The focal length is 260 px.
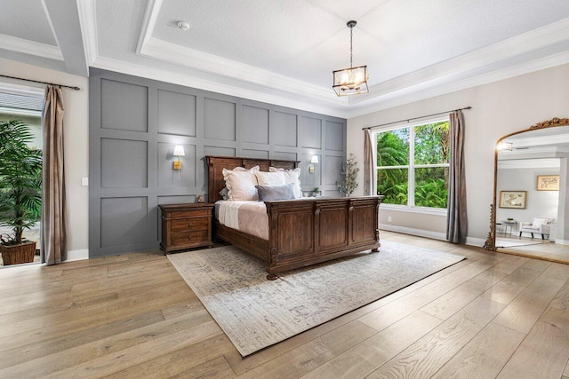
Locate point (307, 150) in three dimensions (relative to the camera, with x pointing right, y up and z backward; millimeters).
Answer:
(535, 924, -6062)

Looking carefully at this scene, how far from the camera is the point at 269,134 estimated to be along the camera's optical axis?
545 cm

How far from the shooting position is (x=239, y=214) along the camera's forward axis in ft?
12.1

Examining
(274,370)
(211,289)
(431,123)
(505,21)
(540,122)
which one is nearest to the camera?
(274,370)

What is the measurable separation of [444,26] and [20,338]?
525 centimetres

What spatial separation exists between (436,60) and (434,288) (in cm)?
365

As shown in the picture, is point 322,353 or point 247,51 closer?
point 322,353

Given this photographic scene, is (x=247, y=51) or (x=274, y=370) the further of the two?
(x=247, y=51)

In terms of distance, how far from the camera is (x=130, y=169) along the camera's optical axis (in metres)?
4.04

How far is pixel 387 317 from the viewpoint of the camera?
7.02 feet

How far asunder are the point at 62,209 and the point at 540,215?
6897 mm

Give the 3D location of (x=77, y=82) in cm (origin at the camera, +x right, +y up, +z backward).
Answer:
(-298, 155, -370)

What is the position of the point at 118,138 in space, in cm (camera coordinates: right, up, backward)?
(-255, 79, -394)

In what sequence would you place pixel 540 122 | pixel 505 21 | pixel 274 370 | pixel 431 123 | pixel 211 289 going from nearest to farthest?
pixel 274 370
pixel 211 289
pixel 505 21
pixel 540 122
pixel 431 123

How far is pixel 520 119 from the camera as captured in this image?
4.04m

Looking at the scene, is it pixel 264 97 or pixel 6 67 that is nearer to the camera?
pixel 6 67

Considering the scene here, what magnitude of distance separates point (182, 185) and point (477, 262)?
4.71 m

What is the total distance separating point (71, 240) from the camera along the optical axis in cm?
368

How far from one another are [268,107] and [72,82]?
10.5ft

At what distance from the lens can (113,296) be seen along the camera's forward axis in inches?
98.8

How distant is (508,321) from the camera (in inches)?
81.0

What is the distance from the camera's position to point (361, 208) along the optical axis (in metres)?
3.84

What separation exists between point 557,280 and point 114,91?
6.34 metres
